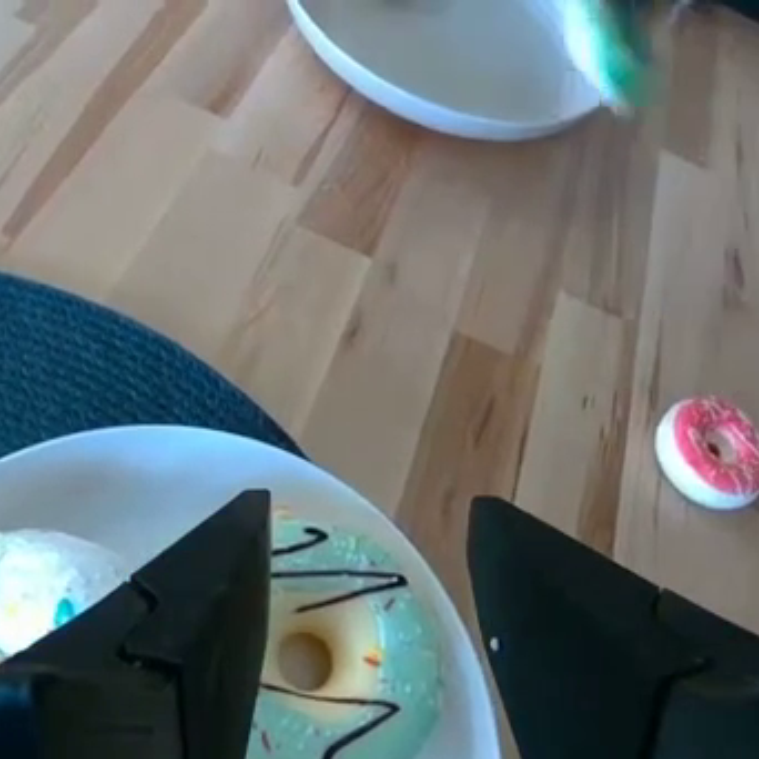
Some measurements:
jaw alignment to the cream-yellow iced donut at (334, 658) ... left 0.2 in and down 3.5 in
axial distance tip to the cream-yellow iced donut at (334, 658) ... 3.2 in
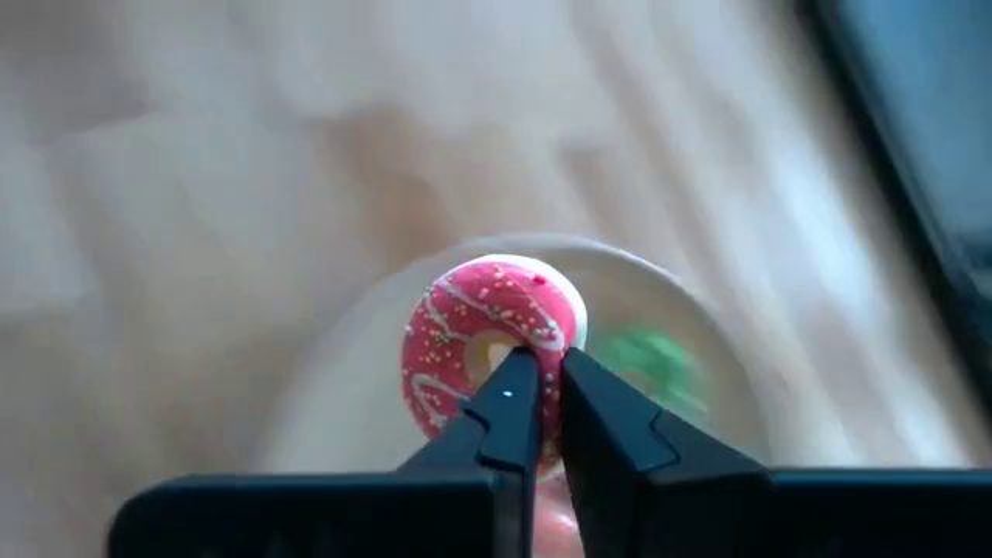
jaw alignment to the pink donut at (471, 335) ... left 0.7 in and up 0.3 in
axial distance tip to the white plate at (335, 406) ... 2.2 in
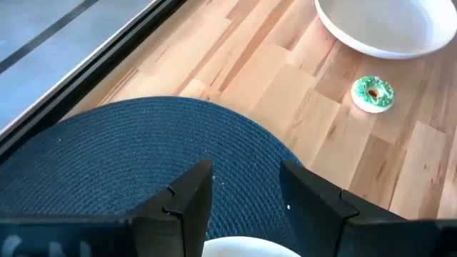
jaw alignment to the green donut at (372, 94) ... right 6.5 in and up 0.0 in
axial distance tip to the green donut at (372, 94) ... 7.4 in
